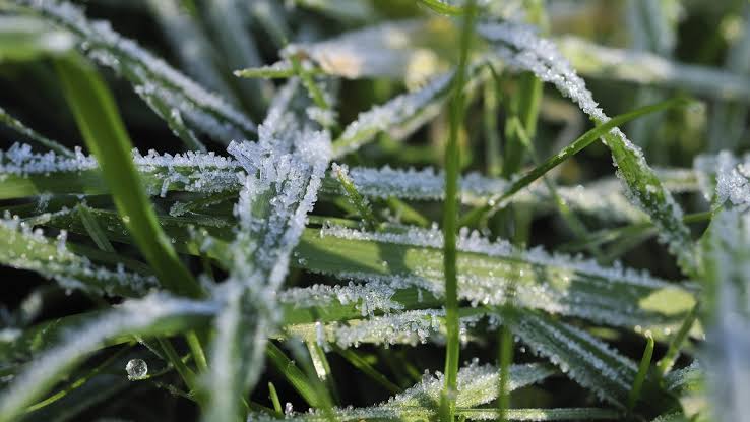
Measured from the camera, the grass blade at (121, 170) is 0.10 meters away.
